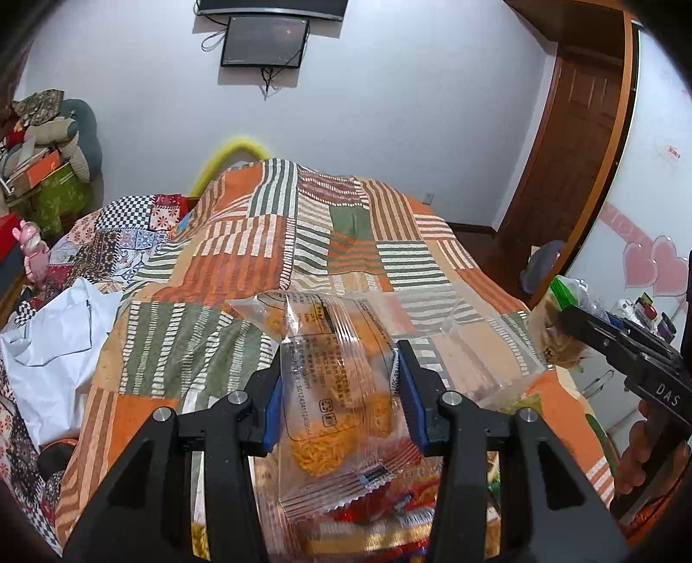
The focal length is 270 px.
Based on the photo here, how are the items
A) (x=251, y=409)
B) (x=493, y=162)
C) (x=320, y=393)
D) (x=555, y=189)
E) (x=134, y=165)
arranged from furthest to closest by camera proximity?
(x=493, y=162) → (x=555, y=189) → (x=134, y=165) → (x=320, y=393) → (x=251, y=409)

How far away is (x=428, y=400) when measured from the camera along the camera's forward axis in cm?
7.6

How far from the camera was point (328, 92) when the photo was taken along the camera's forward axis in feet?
3.793

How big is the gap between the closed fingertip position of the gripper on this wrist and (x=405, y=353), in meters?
0.036

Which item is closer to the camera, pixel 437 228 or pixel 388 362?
pixel 388 362

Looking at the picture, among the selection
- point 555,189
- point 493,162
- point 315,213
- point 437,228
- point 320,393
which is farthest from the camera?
point 493,162

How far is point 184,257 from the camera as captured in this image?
1.368 feet

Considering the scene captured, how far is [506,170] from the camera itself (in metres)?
1.802

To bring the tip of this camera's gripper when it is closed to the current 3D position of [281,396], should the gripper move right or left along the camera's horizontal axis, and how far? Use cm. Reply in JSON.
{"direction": "left", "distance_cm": 2.4}

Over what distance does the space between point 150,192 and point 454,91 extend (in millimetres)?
1954

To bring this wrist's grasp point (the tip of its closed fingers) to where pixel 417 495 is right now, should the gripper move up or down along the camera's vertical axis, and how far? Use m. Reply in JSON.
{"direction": "down", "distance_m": 0.127}

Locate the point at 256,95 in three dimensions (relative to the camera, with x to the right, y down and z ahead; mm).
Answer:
(-461, -939, 1057)

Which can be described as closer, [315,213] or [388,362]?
[388,362]

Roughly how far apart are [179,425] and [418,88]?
5.684ft

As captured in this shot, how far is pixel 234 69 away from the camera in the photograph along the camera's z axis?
36.13 inches

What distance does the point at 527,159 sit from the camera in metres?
1.668

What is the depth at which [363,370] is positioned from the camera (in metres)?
0.103

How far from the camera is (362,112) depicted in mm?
1283

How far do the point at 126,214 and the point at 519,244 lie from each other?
249.7 cm

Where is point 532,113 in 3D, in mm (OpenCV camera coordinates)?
(1532, -1374, 1464)

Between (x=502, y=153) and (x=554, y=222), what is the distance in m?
0.680

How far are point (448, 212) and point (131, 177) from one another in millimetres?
2225

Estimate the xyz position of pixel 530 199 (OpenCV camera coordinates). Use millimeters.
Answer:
(1481, -647, 1712)

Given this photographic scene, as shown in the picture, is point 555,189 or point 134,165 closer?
point 134,165

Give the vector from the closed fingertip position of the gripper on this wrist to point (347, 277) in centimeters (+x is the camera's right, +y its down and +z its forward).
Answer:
(0.0, -3.9, 36.4)

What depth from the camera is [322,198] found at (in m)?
0.625

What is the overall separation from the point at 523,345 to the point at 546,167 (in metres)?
1.986
